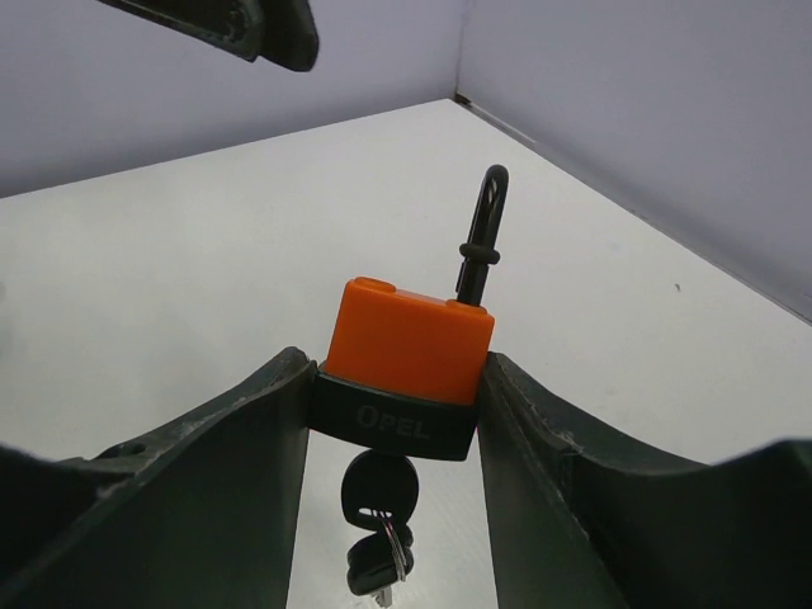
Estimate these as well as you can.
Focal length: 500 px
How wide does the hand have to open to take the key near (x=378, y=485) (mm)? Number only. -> 21
